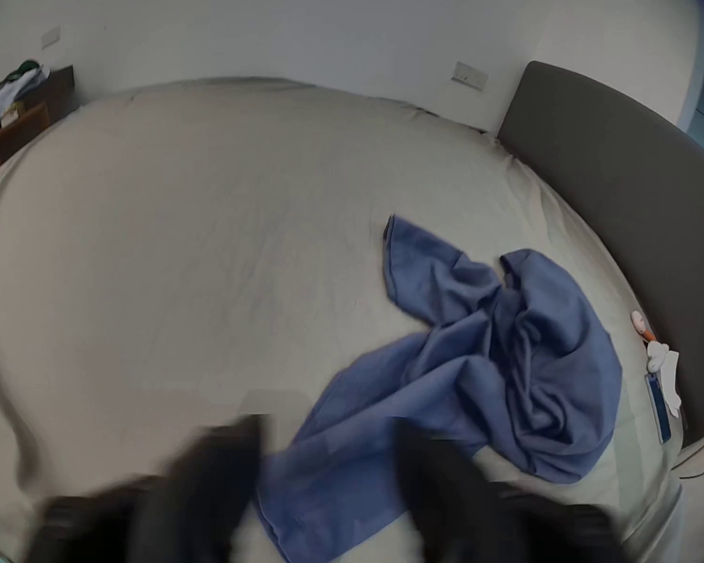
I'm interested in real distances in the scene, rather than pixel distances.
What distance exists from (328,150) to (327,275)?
0.312 m

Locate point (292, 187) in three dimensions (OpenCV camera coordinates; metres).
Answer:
(-0.077, -0.127, 0.343)

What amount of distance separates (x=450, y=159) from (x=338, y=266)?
537mm

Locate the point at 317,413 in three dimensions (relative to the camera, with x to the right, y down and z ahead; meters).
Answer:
(-0.022, 0.087, 0.163)

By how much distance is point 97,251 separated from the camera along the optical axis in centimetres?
20.0

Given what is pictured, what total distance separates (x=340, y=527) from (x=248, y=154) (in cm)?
47.6

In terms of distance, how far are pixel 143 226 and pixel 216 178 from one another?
4.98 inches

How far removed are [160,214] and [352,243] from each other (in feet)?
0.744

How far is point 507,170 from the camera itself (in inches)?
29.26

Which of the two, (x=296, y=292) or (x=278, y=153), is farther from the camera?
(x=278, y=153)

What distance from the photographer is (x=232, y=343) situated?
184 millimetres

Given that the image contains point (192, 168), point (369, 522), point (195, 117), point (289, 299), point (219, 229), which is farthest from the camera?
point (195, 117)

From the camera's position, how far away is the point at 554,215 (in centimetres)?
60.5

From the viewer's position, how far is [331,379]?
0.610ft

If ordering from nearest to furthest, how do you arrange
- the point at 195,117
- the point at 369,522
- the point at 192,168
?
the point at 369,522
the point at 192,168
the point at 195,117

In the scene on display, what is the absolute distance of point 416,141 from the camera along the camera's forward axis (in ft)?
2.113

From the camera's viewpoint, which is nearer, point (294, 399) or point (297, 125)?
point (294, 399)

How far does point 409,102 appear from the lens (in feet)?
3.561

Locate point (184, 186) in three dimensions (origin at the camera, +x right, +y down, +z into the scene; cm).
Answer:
(-21.8, -13.0, 30.0)

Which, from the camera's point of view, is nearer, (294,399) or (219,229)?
(294,399)

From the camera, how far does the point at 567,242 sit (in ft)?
1.678

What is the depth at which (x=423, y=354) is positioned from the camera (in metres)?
0.205

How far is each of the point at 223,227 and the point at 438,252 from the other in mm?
237
